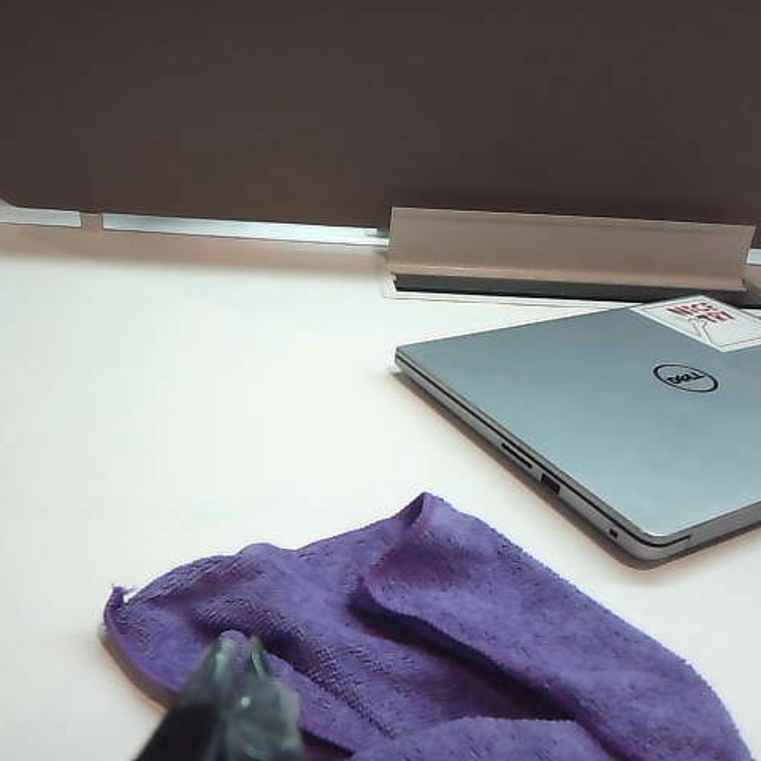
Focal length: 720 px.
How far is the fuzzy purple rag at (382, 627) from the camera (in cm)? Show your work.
Real size ≈ 21.6 cm
Opposite edges: (108, 627), (634, 627)
Size in pixels = 634 - 108 = 526 px
Depth = focal length * real size / size in pixels = 720 * 21.6 / 526 = 29.6 cm
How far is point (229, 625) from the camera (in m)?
0.289
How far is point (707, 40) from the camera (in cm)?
66.3
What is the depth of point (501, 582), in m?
0.325
